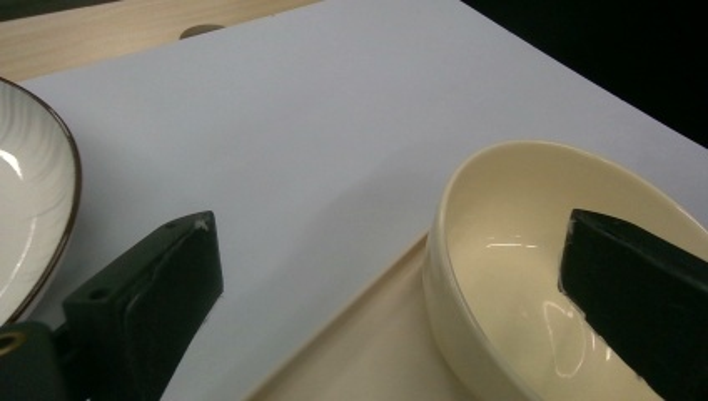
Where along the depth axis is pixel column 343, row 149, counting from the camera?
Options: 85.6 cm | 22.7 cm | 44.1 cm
22.7 cm
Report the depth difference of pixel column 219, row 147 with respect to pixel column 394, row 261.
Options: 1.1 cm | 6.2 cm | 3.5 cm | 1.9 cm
3.5 cm
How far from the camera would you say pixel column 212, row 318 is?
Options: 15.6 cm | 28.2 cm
15.6 cm
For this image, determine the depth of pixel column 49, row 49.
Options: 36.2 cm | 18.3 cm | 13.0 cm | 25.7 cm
25.7 cm
